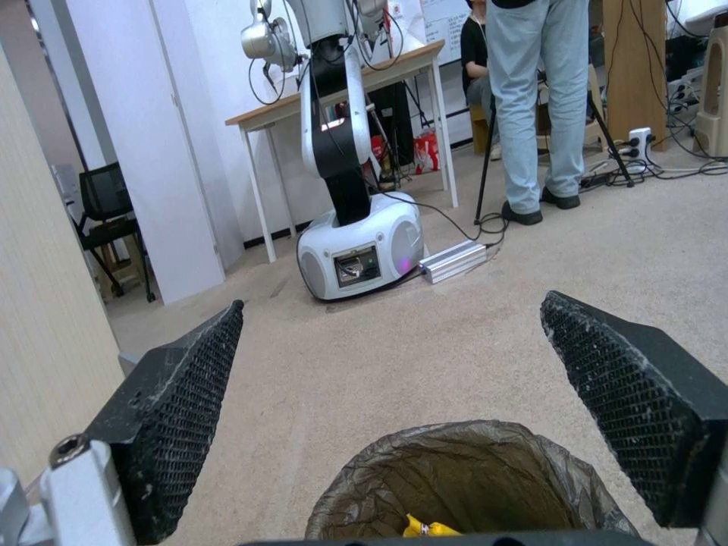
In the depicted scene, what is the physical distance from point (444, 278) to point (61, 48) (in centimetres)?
423.6

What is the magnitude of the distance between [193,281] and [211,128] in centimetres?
83.3

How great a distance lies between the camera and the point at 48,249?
3.786 feet

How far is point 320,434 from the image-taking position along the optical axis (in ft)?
2.724

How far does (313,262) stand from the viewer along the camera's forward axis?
1.423 metres

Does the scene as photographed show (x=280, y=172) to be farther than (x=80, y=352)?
Yes

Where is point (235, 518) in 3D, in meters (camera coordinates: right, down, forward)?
(-0.238, 0.340, 0.688)

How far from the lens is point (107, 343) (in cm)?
128.5

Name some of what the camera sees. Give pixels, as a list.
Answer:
- yellow wrapper (437, 530)
- trash bin (470, 478)

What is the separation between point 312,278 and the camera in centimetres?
145.4

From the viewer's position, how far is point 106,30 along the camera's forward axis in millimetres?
1853

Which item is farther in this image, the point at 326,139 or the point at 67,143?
the point at 67,143

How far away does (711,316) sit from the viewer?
2.593 ft

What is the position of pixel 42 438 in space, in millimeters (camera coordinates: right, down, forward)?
(-849, 325, 974)

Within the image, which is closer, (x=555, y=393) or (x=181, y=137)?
(x=555, y=393)

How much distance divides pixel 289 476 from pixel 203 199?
5.686 ft

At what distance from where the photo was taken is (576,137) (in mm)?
1508

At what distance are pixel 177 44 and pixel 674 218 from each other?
8.367 ft
